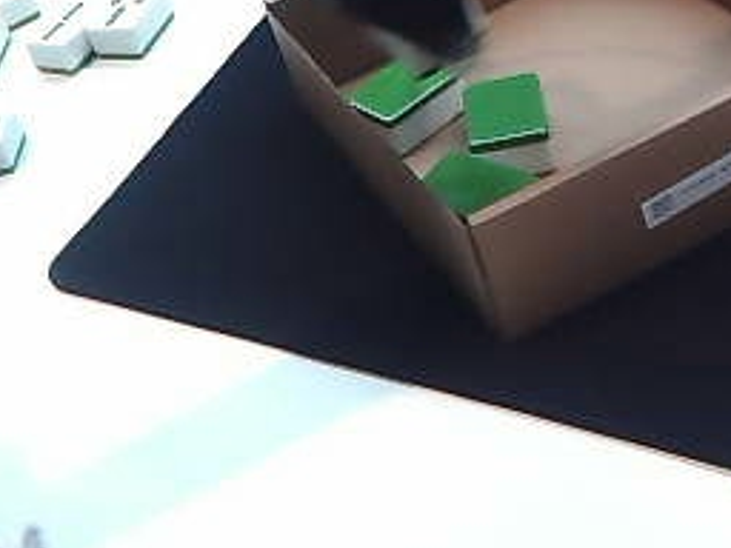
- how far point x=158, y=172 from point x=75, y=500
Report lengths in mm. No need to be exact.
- approx. 190 millimetres
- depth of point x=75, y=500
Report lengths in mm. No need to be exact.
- approx. 496 millimetres
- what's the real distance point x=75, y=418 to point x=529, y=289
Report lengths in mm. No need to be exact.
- approx. 188 millimetres
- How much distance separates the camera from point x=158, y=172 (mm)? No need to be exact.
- approx. 630 millimetres
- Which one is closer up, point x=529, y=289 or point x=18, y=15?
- point x=529, y=289
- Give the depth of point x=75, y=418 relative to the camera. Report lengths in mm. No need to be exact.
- approx. 526 millimetres
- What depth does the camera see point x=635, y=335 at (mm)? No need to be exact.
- approx. 486 millimetres
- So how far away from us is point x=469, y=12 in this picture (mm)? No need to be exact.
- approx. 477 millimetres
